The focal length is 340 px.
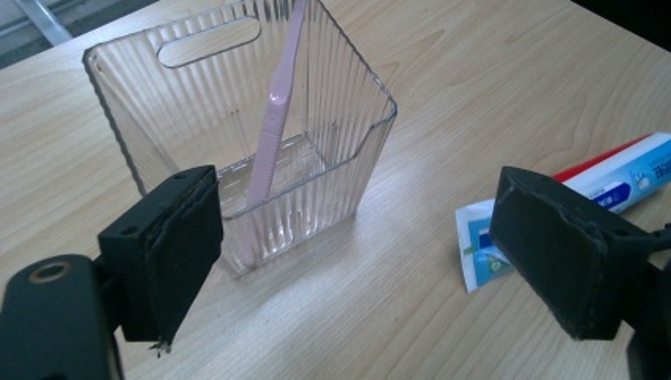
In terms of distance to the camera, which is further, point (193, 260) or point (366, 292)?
point (366, 292)

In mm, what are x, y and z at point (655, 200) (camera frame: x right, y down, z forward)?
(246, 8, 262)

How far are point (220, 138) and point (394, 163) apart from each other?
128 mm

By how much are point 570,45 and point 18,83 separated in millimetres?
506

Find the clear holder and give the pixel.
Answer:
(238, 149)

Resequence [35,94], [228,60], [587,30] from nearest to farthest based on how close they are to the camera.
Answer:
[228,60] → [35,94] → [587,30]

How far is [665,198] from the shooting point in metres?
0.26

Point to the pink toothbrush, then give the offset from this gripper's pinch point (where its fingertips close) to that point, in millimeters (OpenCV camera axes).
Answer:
(272,119), offset (-44, -41, 76)

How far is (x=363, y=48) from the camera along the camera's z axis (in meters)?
0.33

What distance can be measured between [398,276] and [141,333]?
178 millimetres

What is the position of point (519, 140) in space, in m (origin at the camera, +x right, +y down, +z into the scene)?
(0.152, -0.041, 0.282)

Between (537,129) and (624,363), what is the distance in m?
0.18

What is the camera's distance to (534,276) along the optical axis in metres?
0.08

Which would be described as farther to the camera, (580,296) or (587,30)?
(587,30)

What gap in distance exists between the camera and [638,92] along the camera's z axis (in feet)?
1.04

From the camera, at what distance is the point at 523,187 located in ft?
0.27

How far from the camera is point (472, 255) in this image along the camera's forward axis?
215 millimetres

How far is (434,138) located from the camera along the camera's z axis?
10.94 inches

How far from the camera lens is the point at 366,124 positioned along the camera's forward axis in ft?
0.60
